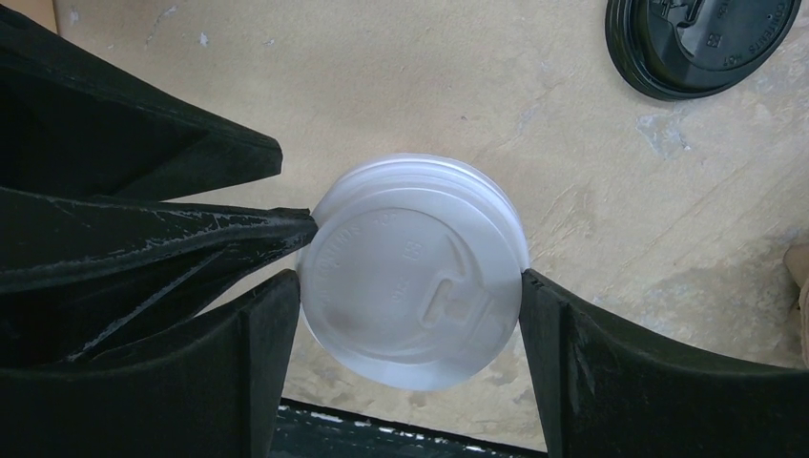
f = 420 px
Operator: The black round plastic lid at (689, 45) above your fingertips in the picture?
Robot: yes
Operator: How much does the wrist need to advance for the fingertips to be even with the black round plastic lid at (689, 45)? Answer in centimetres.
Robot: 12.3cm
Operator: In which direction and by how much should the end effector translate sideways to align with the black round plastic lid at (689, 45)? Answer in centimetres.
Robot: right by 14.2cm
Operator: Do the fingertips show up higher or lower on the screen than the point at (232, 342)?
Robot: higher
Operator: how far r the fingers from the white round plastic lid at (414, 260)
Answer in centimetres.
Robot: 1.2cm
